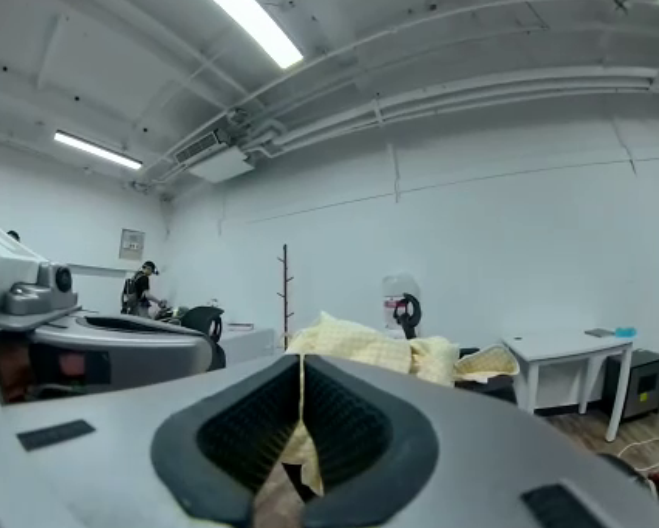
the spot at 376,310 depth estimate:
2.2 metres.
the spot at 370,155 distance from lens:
2.3 metres.
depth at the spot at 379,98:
1.7 metres.
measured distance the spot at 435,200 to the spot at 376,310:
1.1 metres.
